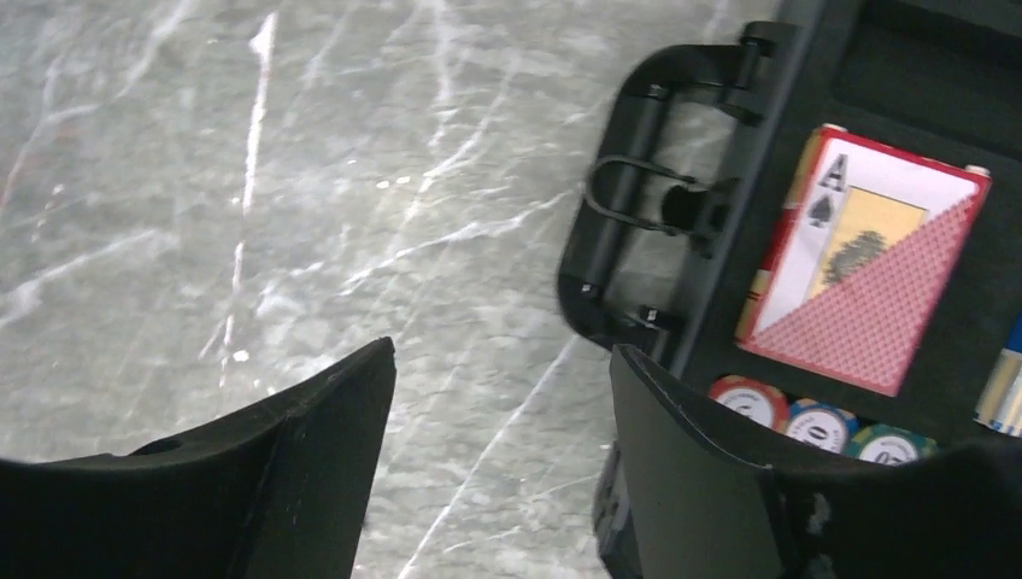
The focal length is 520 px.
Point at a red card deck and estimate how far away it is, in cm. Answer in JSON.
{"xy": [885, 205], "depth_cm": 19.7}
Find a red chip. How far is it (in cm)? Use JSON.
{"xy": [753, 398], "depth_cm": 23.6}
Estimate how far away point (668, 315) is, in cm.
22.2
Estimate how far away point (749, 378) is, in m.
0.217
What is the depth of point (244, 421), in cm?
8.7
